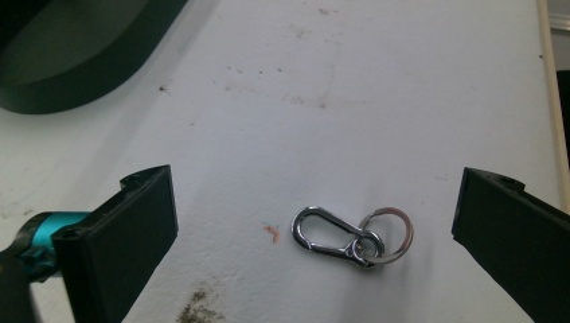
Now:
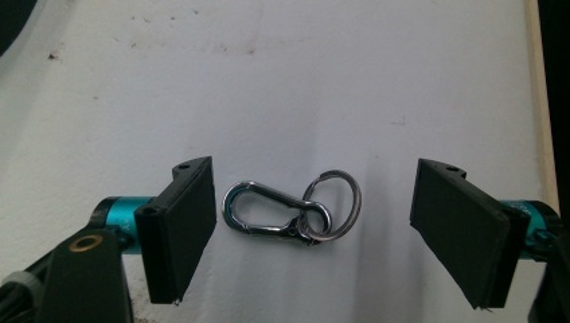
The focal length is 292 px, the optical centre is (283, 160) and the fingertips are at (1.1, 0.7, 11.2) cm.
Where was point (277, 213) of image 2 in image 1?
[336, 237]
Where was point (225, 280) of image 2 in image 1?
[286, 288]
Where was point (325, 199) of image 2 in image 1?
[378, 231]
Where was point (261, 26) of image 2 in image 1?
[332, 87]
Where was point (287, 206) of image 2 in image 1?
[346, 231]
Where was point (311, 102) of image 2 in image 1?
[369, 152]
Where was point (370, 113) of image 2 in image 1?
[418, 167]
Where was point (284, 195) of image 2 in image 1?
[344, 222]
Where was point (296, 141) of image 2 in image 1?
[355, 181]
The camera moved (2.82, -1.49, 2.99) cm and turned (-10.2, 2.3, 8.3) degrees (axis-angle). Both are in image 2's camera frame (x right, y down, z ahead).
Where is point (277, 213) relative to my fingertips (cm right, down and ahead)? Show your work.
In image 1: (336, 237)
Lens distortion: small
With the camera's turn undone = (336, 237) rotated by (10.2, -2.3, -8.3) degrees = (329, 176)
Disparity in x = 329 - 277 = 52 px
Pixels from centre = 329 - 283 = 46 px
Depth = (focal length * move right - pixels from centre * move ahead) / disparity = (292 * 2.82 - 46 * 2.99) / 52 = (823.44 - 137.54) / 52 = 685.9 / 52 = 13.2 cm
Right of the camera = (x - centre x) * depth / focal length = (277 - 283) * 13.2 / 292 = -0.3 cm
Down from the camera = (y - centre y) * depth / focal length = (213 - 160) * 13.2 / 292 = 2.4 cm
From the fingertips = (right, down, depth) - fingertips = (-0.3, 2.4, 13.2) - (1.1, 0.7, 11.2) = (-1.4, 1.7, 2.0) cm
Is that point where the fingertips would close? no
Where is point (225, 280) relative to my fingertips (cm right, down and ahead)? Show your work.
In image 1: (286, 288)
Lens distortion: small
With the camera's turn undone = (286, 288) rotated by (10.2, -2.3, -8.3) degrees = (288, 229)
Disparity in x = 288 - 225 = 63 px
Pixels from centre = 288 - 283 = 5 px
Depth = (focal length * move right - pixels from centre * move ahead) / disparity = (292 * 2.82 - 5 * 2.99) / 63 = (823.44 - 14.95) / 63 = 808.49 / 63 = 12.8 cm
Right of the camera = (x - centre x) * depth / focal length = (225 - 283) * 12.8 / 292 = -2.5 cm
Down from the camera = (y - centre y) * depth / focal length = (280 - 160) * 12.8 / 292 = 5.3 cm
From the fingertips = (right, down, depth) - fingertips = (-2.5, 5.3, 12.8) - (1.1, 0.7, 11.2) = (-3.6, 4.6, 1.6) cm
Is that point where the fingertips would close? no
